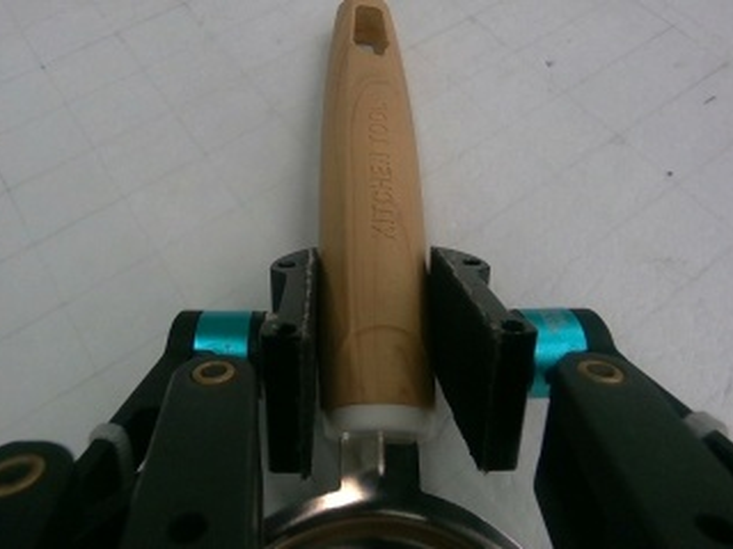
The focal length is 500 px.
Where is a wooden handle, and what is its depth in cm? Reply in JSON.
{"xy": [374, 371], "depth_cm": 7.7}
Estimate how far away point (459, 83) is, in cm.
14.3
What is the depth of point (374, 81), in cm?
11.0
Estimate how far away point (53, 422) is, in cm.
10.3
